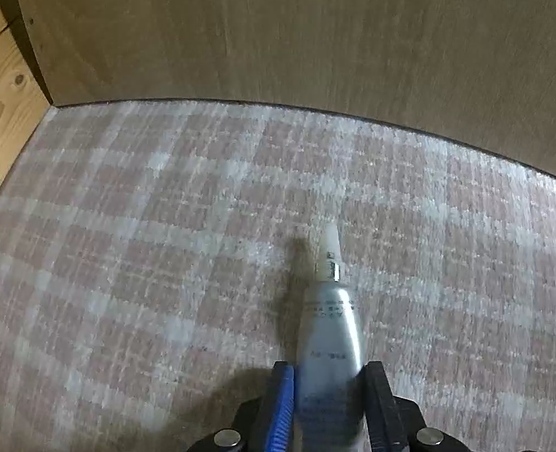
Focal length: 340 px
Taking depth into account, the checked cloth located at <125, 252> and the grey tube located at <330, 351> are 9.7 cm apart.
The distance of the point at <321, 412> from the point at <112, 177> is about 14.8 cm.
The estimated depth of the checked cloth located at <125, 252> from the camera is 14.0 cm.
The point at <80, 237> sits 14.9 cm from the camera.
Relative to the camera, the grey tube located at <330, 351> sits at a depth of 10.4 cm.
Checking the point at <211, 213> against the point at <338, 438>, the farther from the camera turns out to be the point at <211, 213>.
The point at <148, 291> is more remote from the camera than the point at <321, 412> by 3.4 cm.
